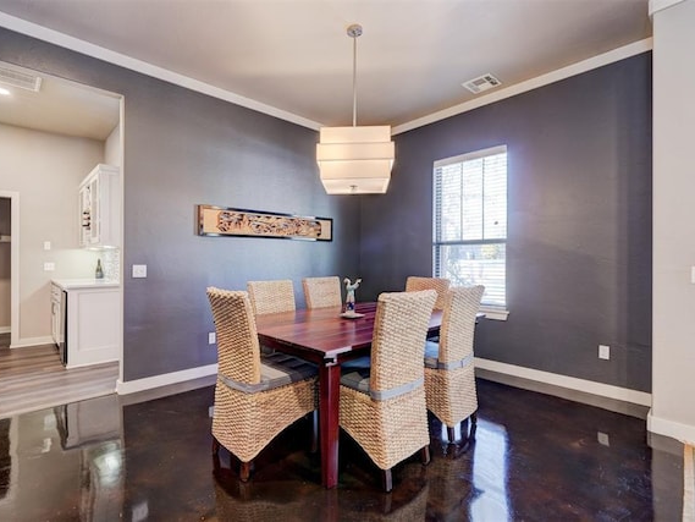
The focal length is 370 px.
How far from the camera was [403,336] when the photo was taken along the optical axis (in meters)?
1.96

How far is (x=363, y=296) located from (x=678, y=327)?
3.43 meters

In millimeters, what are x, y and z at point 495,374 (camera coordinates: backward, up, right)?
(-3876, -1182, 1529)

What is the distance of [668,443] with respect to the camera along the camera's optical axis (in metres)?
2.46

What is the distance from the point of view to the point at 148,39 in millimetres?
2938

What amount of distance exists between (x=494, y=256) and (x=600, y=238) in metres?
0.98

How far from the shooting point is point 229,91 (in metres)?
3.87

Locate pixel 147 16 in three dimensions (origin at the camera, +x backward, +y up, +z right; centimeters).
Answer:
(-265, 180, -148)

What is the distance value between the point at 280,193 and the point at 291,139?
27.9 inches

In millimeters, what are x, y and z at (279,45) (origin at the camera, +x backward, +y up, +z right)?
(-3039, 1791, -575)

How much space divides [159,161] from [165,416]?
2277mm

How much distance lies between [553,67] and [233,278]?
12.4 feet

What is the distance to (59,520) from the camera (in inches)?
63.6

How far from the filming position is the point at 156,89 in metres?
3.41

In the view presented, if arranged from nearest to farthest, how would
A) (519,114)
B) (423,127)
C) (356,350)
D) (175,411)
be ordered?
(356,350) → (175,411) → (519,114) → (423,127)

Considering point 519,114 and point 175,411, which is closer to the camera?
point 175,411

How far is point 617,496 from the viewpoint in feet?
6.23

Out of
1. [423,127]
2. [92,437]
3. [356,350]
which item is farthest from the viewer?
[423,127]

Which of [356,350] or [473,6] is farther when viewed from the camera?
[473,6]

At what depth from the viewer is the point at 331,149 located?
2.57m

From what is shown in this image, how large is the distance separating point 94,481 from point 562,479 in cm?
253

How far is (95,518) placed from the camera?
1638mm

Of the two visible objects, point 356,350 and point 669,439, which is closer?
point 356,350
